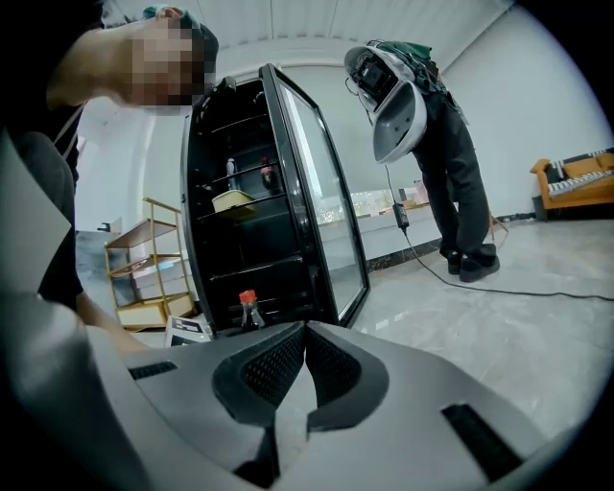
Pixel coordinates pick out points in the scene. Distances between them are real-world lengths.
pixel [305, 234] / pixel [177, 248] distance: 49 inches.
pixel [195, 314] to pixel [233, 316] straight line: 30 inches.
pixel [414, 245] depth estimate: 38 inches.
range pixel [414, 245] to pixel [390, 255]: 10 inches.
